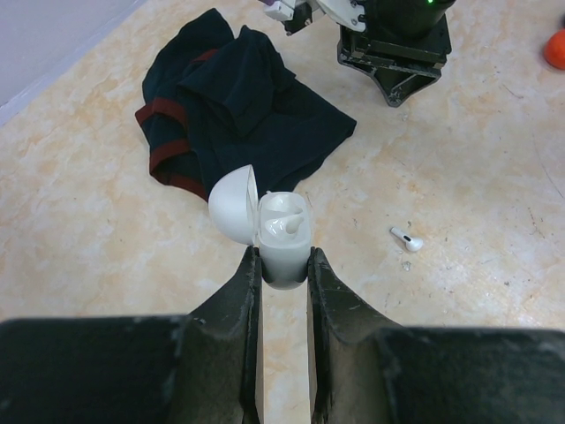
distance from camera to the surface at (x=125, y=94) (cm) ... 46.8
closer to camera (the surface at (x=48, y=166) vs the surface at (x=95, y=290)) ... surface at (x=95, y=290)
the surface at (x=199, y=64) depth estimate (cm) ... 37.6
